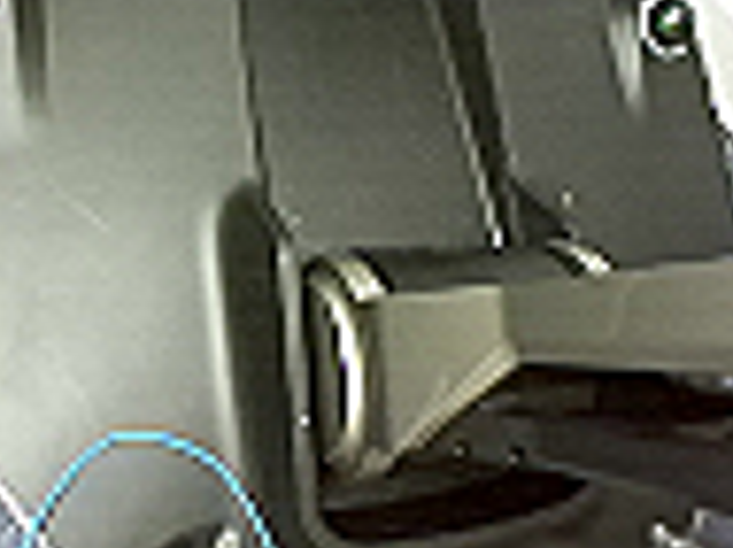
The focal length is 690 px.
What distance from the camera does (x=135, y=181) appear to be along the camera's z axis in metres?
0.400

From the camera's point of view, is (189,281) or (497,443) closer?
(497,443)

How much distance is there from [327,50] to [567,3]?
204 millimetres

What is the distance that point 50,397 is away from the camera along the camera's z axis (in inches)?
13.84

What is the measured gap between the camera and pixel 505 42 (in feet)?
1.781

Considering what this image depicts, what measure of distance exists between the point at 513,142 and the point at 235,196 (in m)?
0.222

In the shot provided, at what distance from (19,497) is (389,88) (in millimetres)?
378

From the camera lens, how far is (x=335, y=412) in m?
0.354

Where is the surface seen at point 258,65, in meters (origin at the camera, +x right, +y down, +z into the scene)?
(-0.078, -0.149, 0.493)

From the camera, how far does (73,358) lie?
0.361 m

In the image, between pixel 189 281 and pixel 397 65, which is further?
pixel 397 65

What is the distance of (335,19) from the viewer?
53.5 cm

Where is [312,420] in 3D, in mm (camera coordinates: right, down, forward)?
(-30, 81, 380)

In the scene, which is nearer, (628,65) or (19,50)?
(19,50)

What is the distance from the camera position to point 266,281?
39.0cm

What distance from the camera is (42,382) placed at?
352mm

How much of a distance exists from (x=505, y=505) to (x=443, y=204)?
216 mm

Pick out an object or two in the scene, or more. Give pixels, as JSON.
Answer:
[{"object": "thin blue cable", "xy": [142, 436]}]
